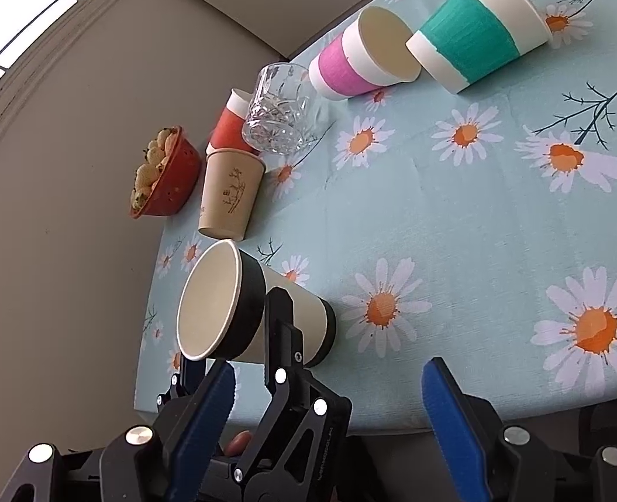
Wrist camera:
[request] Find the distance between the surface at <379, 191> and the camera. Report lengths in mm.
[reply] 267 mm.
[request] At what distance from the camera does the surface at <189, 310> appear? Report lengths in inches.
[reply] 9.6 in.
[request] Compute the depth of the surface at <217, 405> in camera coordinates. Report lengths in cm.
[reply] 10.0 cm.
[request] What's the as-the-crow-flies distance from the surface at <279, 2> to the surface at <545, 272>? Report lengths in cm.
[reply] 166.8 cm.
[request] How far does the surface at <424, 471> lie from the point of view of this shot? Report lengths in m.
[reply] 0.521 m.
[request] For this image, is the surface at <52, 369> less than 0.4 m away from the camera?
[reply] Nope.
